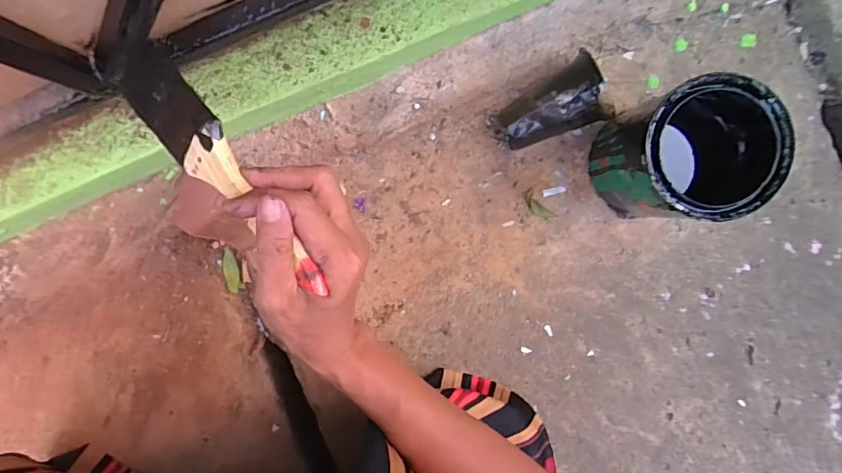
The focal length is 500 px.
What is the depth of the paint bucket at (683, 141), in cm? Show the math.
Edge pixels: (590, 148), (794, 148)
Physical span ≈ 17.1 cm
Span in pixels = 794 − 590 = 204 px
Depth = focal length × physical span ÷ span in pixels = 500 × 17.1 ÷ 204 = 41.9 cm
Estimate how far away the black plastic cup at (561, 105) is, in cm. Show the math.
Edge pixels: (496, 117), (604, 80)
Physical span ≈ 10.2 cm
Span in pixels = √((604 − 496)² + (117 − 80)²) = 114 px
Depth = focal length × physical span ÷ span in pixels = 500 × 10.2 ÷ 114 = 44.7 cm
